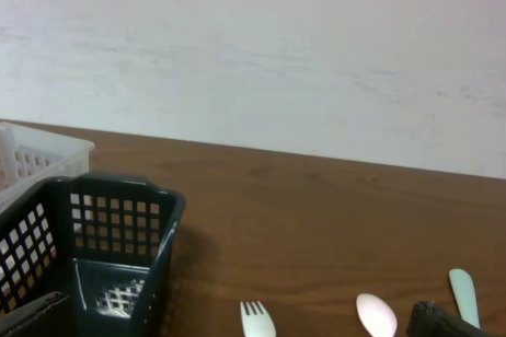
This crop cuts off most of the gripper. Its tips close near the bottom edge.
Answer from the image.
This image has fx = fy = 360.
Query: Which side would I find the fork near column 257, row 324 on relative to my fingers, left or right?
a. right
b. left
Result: a.
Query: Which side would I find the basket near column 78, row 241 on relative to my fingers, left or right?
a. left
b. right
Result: a.
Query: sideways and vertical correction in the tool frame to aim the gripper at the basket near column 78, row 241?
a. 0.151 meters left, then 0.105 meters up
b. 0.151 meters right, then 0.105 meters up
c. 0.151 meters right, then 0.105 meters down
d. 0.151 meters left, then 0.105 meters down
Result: d.
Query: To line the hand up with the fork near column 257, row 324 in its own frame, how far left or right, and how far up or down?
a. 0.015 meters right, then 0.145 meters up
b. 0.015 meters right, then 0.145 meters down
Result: b.
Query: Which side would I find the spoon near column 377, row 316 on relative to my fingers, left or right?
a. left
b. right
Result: b.
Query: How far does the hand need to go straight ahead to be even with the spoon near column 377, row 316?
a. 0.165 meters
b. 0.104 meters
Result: a.
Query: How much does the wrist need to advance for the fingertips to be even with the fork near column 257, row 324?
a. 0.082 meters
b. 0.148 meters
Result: b.
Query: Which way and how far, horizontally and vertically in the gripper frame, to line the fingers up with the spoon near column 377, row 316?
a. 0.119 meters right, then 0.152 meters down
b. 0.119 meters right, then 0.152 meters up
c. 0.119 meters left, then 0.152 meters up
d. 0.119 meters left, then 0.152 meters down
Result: a.
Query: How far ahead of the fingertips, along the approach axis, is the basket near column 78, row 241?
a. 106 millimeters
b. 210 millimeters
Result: b.
